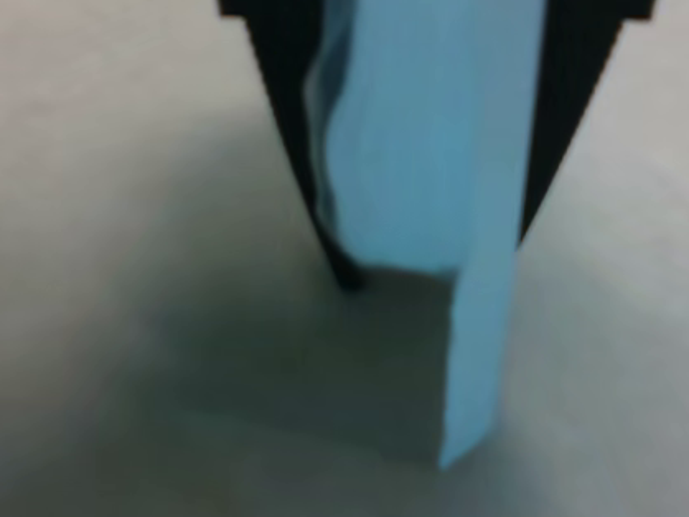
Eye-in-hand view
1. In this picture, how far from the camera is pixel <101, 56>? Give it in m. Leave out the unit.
0.133
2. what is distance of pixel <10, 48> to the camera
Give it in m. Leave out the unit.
0.131
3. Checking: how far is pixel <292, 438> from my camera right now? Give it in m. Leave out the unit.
0.098
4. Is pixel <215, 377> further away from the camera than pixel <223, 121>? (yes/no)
No
